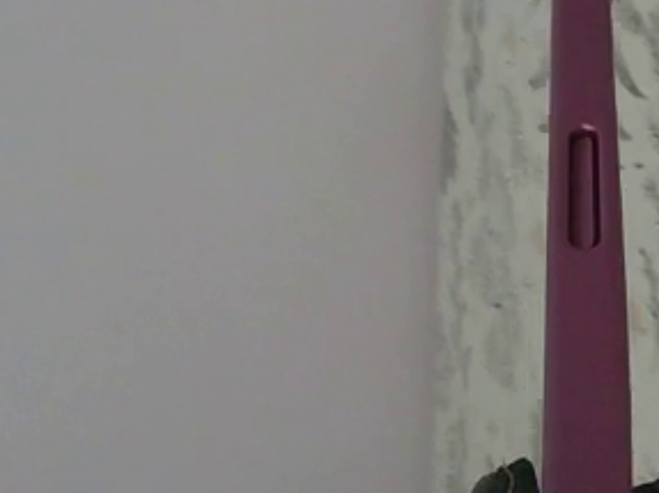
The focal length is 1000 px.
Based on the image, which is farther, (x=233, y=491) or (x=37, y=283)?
(x=233, y=491)

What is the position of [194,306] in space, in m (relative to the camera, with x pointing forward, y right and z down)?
(0.577, -0.069, 0.031)

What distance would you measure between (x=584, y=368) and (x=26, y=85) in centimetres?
45.2

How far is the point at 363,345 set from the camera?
61.2 cm

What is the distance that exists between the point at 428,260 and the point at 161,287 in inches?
5.78

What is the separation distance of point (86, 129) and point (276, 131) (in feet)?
0.297

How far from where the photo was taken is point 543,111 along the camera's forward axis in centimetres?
39.2

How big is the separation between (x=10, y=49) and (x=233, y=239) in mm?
145

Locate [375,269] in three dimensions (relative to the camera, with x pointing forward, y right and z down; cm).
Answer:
(59.0, 2.9, 1.3)

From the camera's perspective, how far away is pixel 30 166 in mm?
522

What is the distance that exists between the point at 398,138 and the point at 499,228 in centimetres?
10.8

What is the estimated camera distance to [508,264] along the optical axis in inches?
18.12

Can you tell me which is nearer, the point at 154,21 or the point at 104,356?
the point at 154,21

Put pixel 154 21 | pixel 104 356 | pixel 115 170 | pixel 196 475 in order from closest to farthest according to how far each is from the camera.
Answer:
pixel 154 21, pixel 115 170, pixel 104 356, pixel 196 475

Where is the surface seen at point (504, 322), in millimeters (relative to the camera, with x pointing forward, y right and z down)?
(475, 84, 37)

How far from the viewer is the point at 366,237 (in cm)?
57.7

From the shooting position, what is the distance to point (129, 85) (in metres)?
0.510

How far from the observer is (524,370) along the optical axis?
0.453 metres

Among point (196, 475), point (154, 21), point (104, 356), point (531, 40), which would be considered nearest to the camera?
point (531, 40)

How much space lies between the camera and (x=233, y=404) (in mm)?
614

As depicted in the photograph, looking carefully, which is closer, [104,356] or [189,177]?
[189,177]

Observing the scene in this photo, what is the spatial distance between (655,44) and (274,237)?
306mm

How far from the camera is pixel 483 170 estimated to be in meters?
0.480
